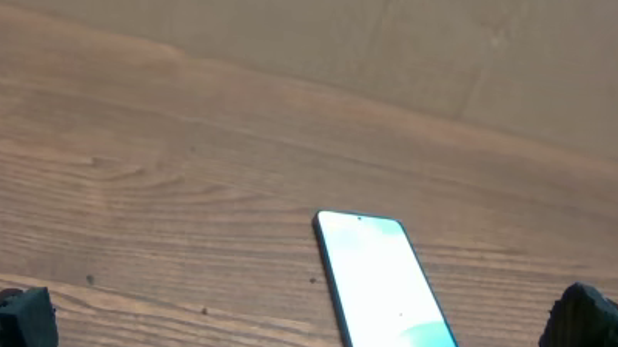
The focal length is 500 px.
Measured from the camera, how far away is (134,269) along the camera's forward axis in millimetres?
306

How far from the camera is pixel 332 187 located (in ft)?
1.457

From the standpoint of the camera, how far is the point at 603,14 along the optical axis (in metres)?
0.599

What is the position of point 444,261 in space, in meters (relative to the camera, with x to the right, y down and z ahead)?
(0.107, 0.069, 0.408)

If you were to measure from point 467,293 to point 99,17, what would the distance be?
47.6 cm

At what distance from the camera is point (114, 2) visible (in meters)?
0.542

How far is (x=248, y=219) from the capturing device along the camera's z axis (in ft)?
1.233

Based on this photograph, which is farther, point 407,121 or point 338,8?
point 407,121

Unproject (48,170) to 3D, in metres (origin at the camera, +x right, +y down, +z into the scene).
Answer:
(-0.186, -0.002, 0.349)

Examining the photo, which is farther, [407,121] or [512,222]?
[407,121]

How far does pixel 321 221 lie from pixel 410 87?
30.7 cm

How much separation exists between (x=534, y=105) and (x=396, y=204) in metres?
0.317

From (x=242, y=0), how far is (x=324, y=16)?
0.095 metres

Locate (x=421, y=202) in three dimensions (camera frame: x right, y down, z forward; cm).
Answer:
(10.3, 2.6, 46.8)

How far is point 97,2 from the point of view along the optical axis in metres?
0.540

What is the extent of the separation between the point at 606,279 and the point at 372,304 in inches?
10.09

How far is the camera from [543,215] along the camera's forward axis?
520mm

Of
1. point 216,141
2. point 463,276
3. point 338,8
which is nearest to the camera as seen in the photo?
point 463,276

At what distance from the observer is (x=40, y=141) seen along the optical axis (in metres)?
0.372

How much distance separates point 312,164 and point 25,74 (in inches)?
10.79

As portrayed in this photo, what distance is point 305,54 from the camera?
1.953 feet

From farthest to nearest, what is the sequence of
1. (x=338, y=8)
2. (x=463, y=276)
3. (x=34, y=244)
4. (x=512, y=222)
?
(x=338, y=8)
(x=512, y=222)
(x=463, y=276)
(x=34, y=244)
